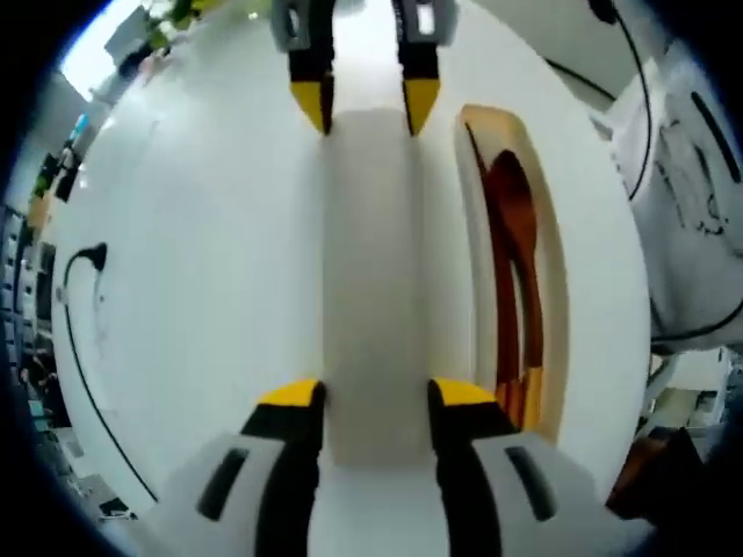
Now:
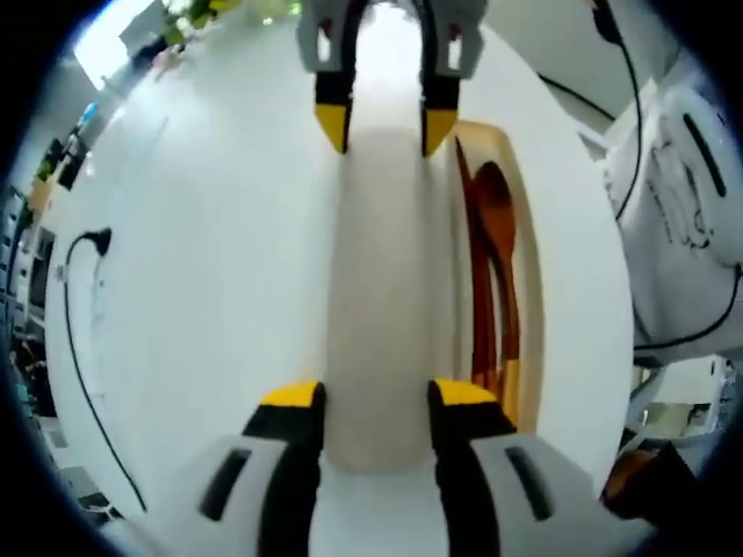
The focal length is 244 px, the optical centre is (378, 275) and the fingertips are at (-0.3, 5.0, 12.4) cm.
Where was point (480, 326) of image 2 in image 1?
[503, 332]
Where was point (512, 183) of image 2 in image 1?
[530, 174]
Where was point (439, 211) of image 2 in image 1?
[447, 203]
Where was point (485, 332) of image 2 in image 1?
[508, 338]
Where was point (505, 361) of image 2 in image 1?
[528, 368]
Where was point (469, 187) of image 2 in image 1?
[486, 180]
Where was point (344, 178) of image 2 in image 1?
[329, 161]
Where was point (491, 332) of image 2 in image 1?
[514, 338]
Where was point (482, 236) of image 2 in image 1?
[503, 233]
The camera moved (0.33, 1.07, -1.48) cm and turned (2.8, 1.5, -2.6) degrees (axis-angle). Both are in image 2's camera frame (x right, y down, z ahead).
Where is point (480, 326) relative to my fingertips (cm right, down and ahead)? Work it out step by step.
Match in image 1: (503, 332)
Lens distortion: too large to triangulate
Depth ≈ 13.2 cm
Right of the camera ≈ 6.0 cm
Down from the camera ≈ 3.0 cm
Offset = (right, down, depth) - fingertips = (6.0, 3.0, 13.2) - (-0.3, 5.0, 12.4) = (6.3, -2.0, 0.8) cm
If I closed now, would that point be between the fingertips? no
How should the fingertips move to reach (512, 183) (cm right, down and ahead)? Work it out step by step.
Match in image 1: (530, 174)
Lens distortion: too large to triangulate
Depth ≈ 15.2 cm
Right of the camera ≈ 10.0 cm
Down from the camera ≈ -6.9 cm
Offset = (right, down, depth) - fingertips = (10.0, -6.9, 15.2) - (-0.3, 5.0, 12.4) = (10.3, -11.9, 2.8) cm
If I closed now, would that point be between the fingertips? no
